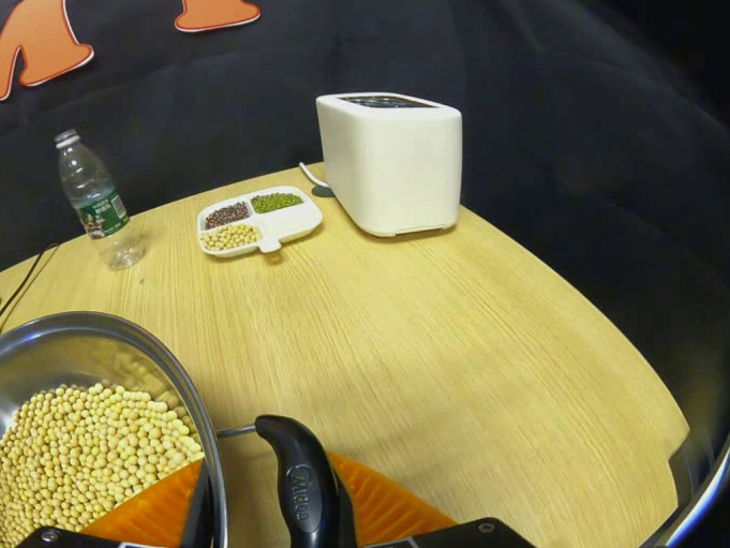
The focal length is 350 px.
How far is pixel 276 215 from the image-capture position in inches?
15.68

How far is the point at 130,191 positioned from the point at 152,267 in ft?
0.964

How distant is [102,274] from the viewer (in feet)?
1.151

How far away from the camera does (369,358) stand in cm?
23.6

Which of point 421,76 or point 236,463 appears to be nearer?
point 236,463

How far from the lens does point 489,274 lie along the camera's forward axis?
311 millimetres

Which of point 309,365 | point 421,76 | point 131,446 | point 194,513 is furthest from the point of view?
point 421,76

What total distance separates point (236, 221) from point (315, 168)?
0.714 feet

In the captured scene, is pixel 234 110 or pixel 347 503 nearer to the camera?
pixel 347 503

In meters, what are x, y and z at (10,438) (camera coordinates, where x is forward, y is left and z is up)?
(0.115, 0.241, -0.131)

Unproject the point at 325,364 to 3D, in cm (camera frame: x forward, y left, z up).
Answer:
(23.4, 2.6, -7.1)

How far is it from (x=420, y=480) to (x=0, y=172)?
2.550 ft

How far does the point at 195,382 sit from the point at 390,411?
0.143 metres

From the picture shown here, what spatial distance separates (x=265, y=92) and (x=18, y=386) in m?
0.627

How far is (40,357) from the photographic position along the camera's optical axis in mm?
147

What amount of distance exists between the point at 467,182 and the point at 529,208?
181 mm

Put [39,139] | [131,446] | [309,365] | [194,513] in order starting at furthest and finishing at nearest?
1. [39,139]
2. [309,365]
3. [131,446]
4. [194,513]

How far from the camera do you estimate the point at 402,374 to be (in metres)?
0.224

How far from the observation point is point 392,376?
22.3cm

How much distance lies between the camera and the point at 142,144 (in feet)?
1.575

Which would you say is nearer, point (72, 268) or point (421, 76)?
point (72, 268)

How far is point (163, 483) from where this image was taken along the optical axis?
86 millimetres

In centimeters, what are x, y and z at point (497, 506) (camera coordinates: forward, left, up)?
(14.1, -8.9, -13.8)
